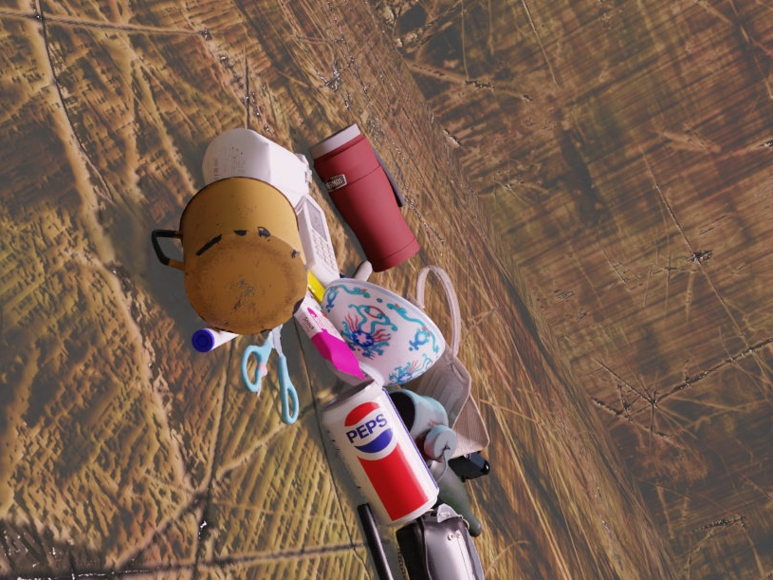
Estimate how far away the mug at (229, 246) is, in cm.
70.4
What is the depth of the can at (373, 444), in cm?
85.0
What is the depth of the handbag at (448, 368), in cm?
100.0
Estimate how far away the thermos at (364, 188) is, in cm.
124.5
